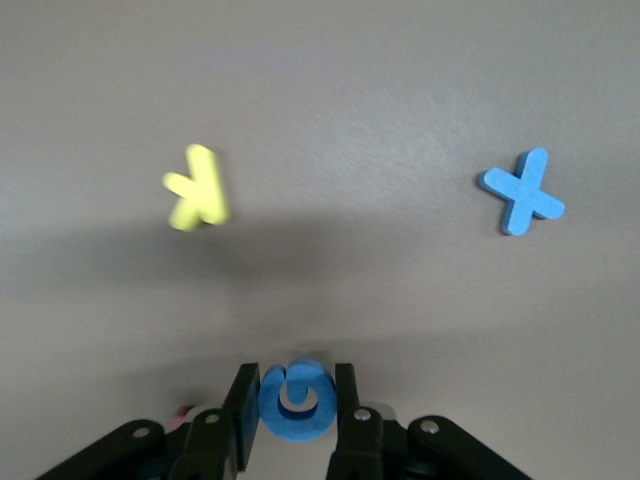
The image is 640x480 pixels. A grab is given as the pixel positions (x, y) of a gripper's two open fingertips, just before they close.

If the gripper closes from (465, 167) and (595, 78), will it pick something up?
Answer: No

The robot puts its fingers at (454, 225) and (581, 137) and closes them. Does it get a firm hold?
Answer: Yes

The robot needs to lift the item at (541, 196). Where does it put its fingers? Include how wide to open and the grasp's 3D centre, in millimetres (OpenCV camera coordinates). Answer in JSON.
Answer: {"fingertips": [[498, 146], [541, 239]], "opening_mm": 44, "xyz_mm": [83, -20, 161]}

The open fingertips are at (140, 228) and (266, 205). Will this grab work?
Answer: Yes

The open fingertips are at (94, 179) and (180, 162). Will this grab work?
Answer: No

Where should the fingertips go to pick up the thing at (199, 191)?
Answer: [[148, 196], [248, 182]]

